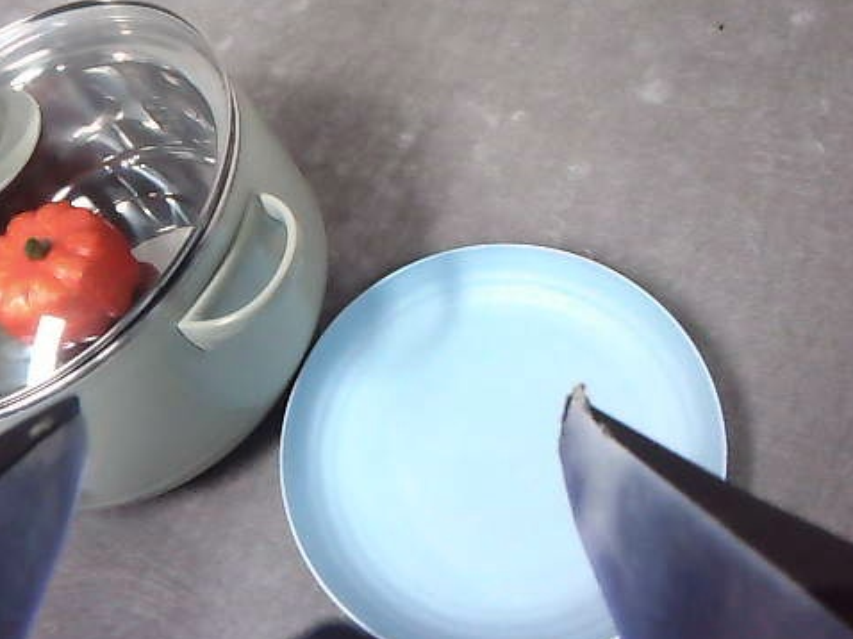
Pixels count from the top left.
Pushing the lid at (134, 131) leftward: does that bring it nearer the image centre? no
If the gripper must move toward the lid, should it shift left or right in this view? left
